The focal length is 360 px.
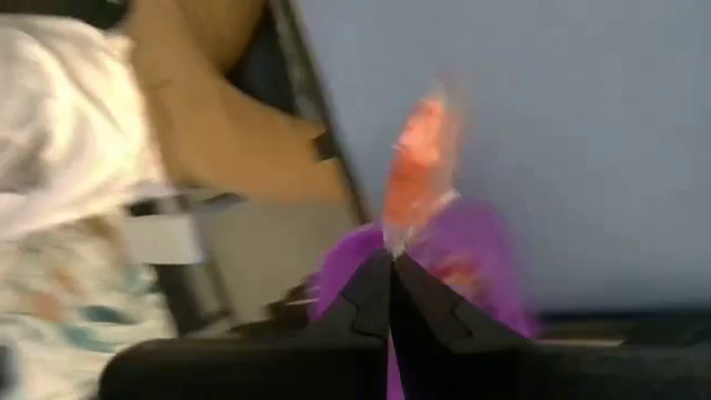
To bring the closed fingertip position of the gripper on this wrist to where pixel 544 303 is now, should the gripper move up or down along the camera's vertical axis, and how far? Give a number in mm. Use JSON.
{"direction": "down", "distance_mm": 67}

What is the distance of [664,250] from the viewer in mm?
244

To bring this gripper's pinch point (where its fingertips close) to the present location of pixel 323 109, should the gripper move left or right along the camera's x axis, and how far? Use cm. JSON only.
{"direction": "left", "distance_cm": 4.4}

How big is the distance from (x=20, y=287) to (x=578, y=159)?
1998 mm

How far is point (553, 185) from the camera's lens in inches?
10.53

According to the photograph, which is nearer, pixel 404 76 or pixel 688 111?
pixel 688 111

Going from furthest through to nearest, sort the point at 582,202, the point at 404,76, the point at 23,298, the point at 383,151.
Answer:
the point at 23,298
the point at 383,151
the point at 404,76
the point at 582,202

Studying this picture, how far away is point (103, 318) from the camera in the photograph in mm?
1607

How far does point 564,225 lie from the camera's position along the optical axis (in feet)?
0.89

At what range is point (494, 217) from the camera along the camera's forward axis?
0.30 metres

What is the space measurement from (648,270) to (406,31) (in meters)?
0.25

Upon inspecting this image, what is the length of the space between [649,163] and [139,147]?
82.5 centimetres

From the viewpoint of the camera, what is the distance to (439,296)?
0.07m

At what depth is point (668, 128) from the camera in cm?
22.4

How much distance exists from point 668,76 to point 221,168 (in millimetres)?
657

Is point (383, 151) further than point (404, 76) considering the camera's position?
Yes

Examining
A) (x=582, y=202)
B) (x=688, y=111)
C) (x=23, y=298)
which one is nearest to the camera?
(x=688, y=111)

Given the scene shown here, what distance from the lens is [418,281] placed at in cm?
8.2

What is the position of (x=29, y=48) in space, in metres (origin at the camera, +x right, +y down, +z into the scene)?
(-0.588, -0.275, 0.637)

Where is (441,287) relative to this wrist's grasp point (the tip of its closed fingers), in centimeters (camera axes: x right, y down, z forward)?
(0.8, 0.0, -3.0)

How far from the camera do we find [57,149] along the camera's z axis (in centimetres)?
66.7

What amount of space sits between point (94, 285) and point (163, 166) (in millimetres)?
1202

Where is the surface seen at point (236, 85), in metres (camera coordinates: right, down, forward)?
(-0.272, -0.261, 0.798)

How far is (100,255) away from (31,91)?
1.18m

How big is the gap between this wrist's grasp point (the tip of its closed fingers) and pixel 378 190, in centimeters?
24.2

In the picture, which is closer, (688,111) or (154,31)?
(688,111)

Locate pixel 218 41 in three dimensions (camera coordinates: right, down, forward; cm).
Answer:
(-27.8, -31.9, 71.0)
